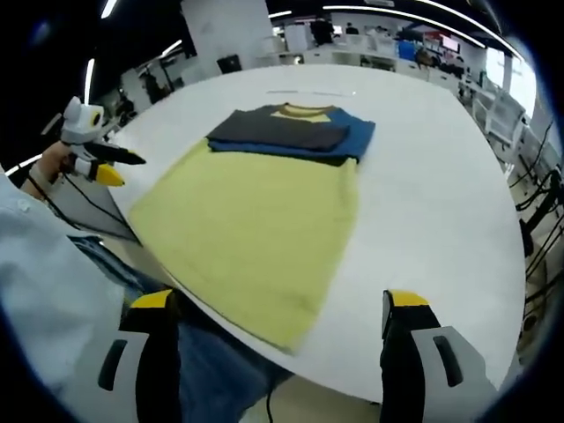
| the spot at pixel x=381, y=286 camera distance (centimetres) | 14.6 |
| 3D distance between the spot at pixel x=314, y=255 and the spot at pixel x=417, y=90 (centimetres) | 76.8 |
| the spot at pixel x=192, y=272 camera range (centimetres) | 19.3 |
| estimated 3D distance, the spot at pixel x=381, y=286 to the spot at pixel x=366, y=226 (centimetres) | 6.8 |
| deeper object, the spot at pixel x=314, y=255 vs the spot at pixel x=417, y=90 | spot at pixel x=417, y=90 |
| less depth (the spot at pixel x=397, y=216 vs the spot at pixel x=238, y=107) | spot at pixel x=397, y=216 |
